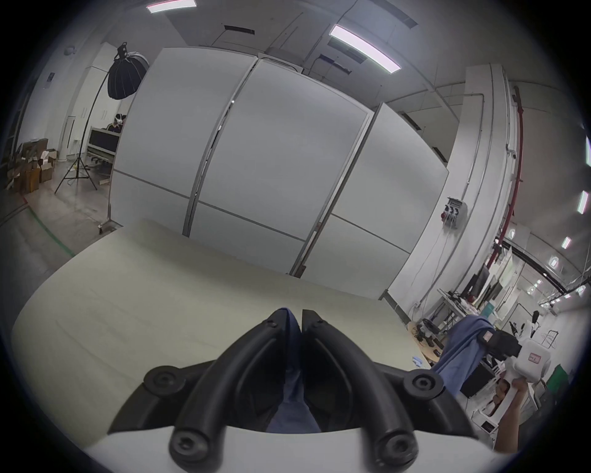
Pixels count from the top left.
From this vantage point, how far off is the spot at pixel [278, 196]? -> 1.30 m
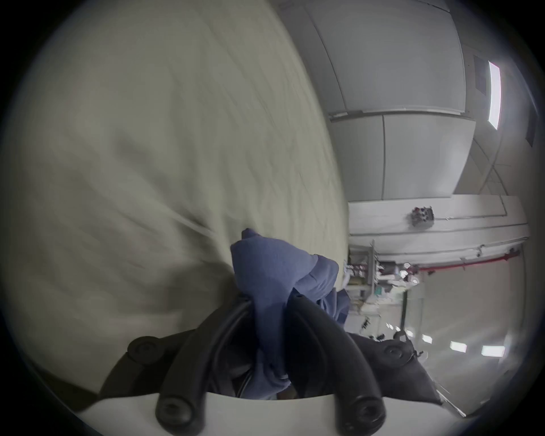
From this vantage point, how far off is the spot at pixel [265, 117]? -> 0.19 m
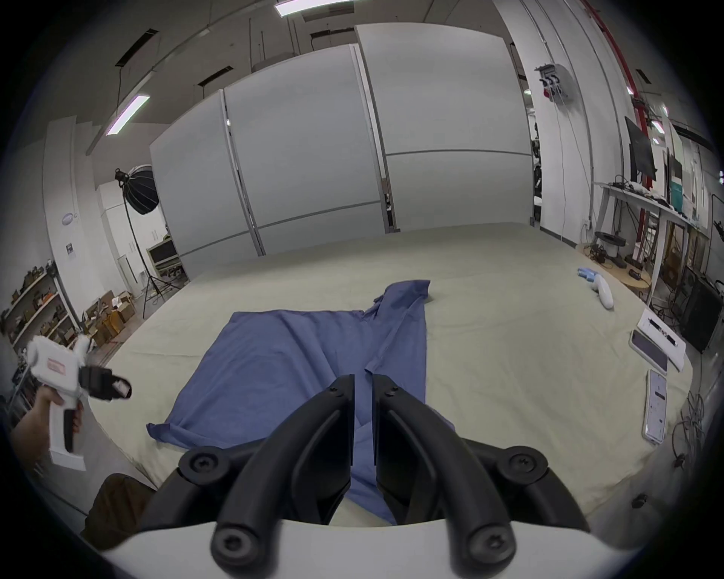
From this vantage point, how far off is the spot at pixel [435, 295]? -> 0.52 m
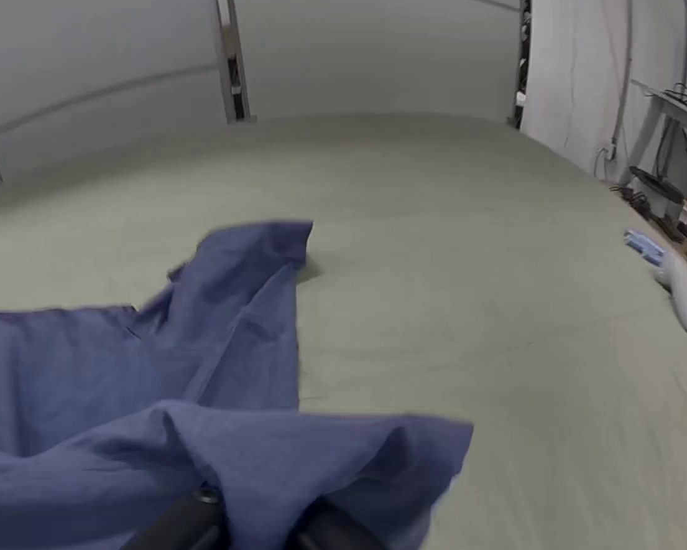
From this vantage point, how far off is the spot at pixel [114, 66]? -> 0.90 m
